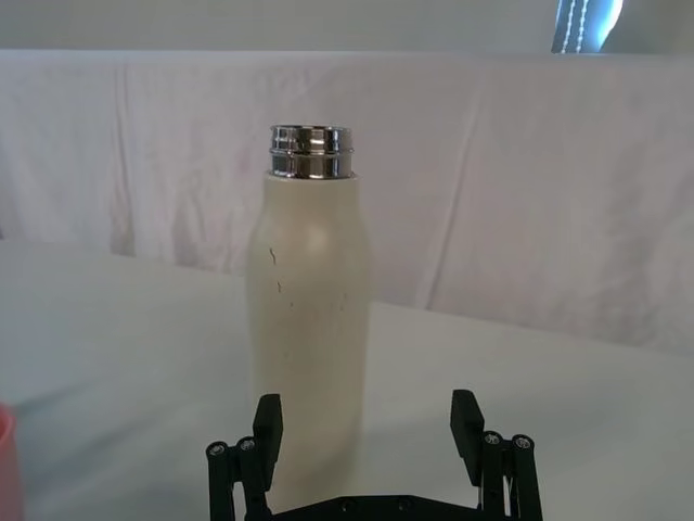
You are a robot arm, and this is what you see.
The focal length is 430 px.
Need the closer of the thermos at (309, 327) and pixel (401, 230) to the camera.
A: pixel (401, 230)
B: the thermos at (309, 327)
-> B: the thermos at (309, 327)
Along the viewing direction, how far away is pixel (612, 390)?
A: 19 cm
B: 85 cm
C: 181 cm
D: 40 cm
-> D: 40 cm
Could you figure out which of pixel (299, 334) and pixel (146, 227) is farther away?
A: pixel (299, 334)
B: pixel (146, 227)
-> B: pixel (146, 227)
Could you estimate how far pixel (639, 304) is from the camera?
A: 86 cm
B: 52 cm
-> B: 52 cm
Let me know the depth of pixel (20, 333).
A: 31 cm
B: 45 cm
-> B: 45 cm
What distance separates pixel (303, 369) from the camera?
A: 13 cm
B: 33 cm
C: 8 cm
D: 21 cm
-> D: 21 cm
